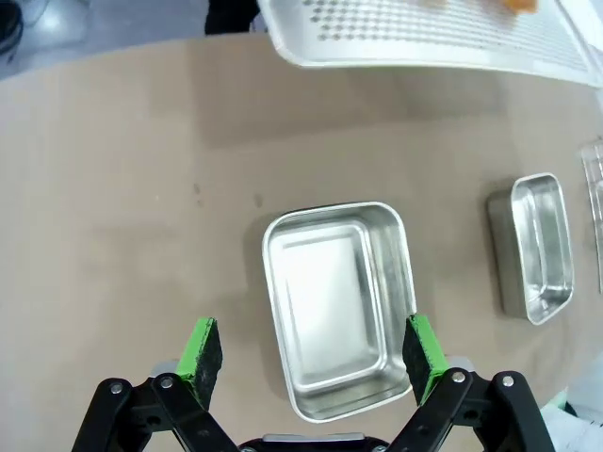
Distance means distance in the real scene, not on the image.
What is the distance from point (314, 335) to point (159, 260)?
0.164 metres

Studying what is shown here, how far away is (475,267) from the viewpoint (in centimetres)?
38.5

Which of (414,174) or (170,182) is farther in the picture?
(414,174)

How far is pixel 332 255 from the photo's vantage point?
0.336 metres

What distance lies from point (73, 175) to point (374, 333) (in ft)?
1.126

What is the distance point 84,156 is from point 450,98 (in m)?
0.435

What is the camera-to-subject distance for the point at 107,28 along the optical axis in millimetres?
1095

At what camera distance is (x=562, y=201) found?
0.374m

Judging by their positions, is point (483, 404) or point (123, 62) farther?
point (123, 62)

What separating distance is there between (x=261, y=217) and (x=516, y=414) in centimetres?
27.5

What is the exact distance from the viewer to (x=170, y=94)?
306 mm

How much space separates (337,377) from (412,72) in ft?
1.210

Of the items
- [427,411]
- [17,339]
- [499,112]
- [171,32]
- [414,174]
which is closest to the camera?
[427,411]

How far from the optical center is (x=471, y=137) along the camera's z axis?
40.0 centimetres

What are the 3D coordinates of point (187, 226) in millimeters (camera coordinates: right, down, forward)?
(-104, -4, 302)

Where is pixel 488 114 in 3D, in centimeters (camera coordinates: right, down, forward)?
(26.6, -16.5, 41.5)

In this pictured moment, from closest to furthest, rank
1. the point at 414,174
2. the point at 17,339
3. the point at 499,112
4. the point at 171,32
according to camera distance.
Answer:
the point at 17,339 → the point at 414,174 → the point at 499,112 → the point at 171,32

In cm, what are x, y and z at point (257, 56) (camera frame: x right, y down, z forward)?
(-4.6, -18.6, 33.2)

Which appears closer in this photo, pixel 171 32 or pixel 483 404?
pixel 483 404

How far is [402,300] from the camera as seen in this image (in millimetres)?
310

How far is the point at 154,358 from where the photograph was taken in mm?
283

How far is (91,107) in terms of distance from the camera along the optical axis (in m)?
0.283

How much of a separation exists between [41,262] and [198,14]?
53.43 inches
